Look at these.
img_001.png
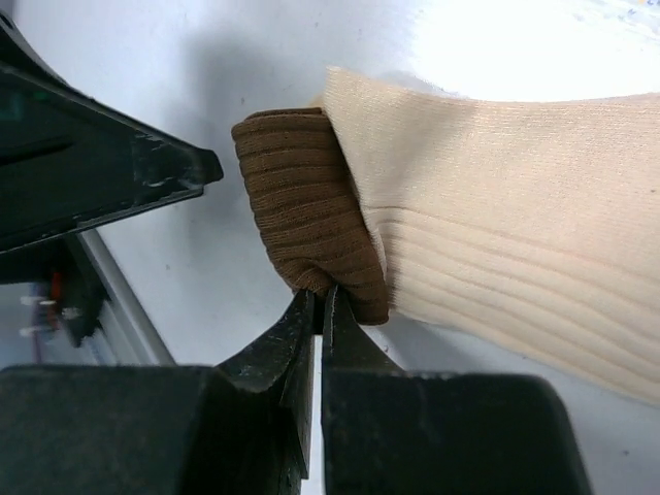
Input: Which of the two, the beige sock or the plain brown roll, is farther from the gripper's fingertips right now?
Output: The beige sock
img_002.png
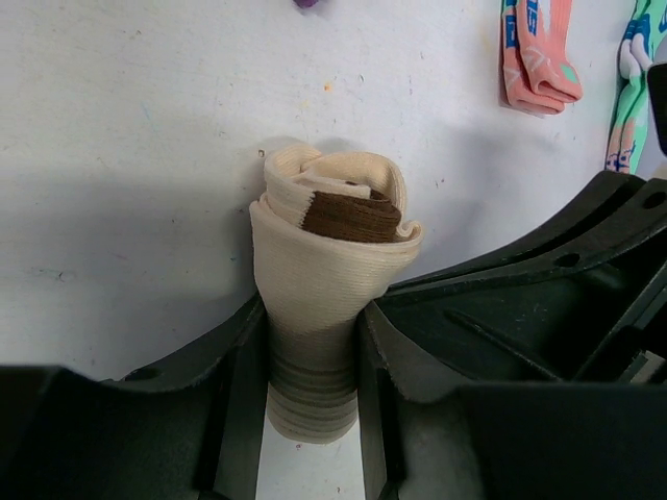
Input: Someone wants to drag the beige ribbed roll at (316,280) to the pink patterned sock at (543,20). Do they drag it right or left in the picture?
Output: Right
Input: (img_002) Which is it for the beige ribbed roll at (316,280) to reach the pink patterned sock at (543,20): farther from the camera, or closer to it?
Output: Farther
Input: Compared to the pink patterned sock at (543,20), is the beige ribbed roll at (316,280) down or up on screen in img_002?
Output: Down
